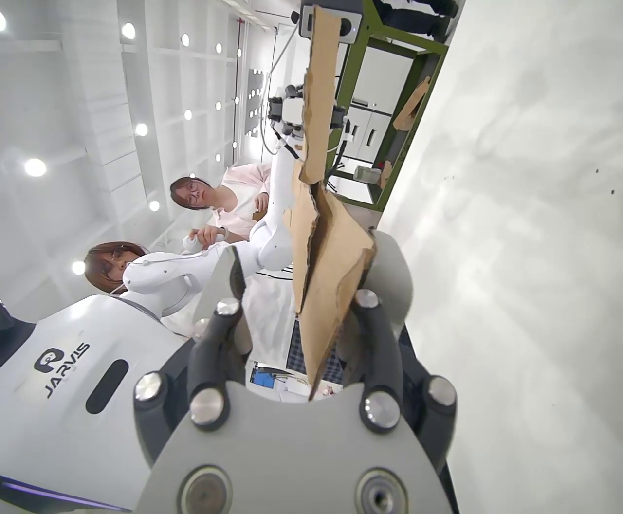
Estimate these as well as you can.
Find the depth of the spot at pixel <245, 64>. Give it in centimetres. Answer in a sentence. The distance between the lens and the spot at pixel <245, 64> is 610.2 centimeters.
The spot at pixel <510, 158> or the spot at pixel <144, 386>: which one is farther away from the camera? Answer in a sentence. For the spot at pixel <510, 158> versus the spot at pixel <144, 386>, the deeper object is the spot at pixel <510, 158>.
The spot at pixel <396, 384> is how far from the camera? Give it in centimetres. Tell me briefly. The spot at pixel <396, 384> sits 6.5 centimeters from the camera.
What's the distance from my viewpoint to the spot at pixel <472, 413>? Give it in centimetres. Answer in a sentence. Seen from the camera, the spot at pixel <472, 413> lies at a depth of 24.8 centimeters.
